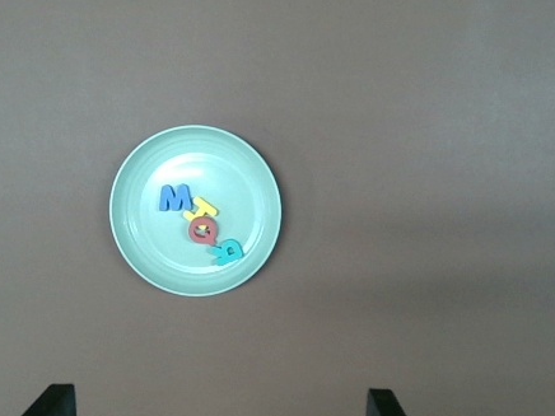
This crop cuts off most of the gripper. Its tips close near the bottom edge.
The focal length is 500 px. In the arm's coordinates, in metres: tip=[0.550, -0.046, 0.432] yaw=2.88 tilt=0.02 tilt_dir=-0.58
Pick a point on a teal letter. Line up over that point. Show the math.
Teal letter: at (229, 249)
Going straight down, the gripper lands at: (250, 249)
Gap right in the picture ~ -0.026 m
Gap up in the picture ~ -0.001 m
Picture right, in the arm's axes = (cos(yaw), sin(yaw)) = (cos(2.88), sin(2.88)) = (-0.966, 0.259)
Picture up, in the arm's axes = (-sin(yaw), cos(yaw)) = (-0.259, -0.966)
Move = gap right * picture right + gap up * picture up = -0.026 * (-0.966, 0.259) + (-0.001) * (-0.259, -0.966) = (0.025, -0.006) m
Target = tip + move = (0.550, -0.046) + (0.025, -0.006) = (0.575, -0.052) m
Distance to move = sqrt(0.025**2 + (-0.006)**2) = 0.026 m
Lined up before the move (within 0.02 m)? 0.026 >= 0.02, so no
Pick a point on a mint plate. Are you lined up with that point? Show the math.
Mint plate: at (148, 261)
Going straight down, the gripper lands at: (250, 249)
Gap right in the picture ~ -0.123 m
Gap up in the picture ~ -0.013 m
Picture right, in the arm's axes = (cos(yaw), sin(yaw)) = (cos(2.88), sin(2.88)) = (-0.966, 0.259)
Picture up, in the arm's axes = (-sin(yaw), cos(yaw)) = (-0.259, -0.966)
Move = gap right * picture right + gap up * picture up = -0.123 * (-0.966, 0.259) + (-0.013) * (-0.259, -0.966) = (0.122, -0.019) m
Target = tip + move = (0.550, -0.046) + (0.122, -0.019) = (0.672, -0.065) m
Distance to move = sqrt(0.122**2 + (-0.019)**2) = 0.123 m
Lined up (within 0.02 m)? 0.123 >= 0.02, so no
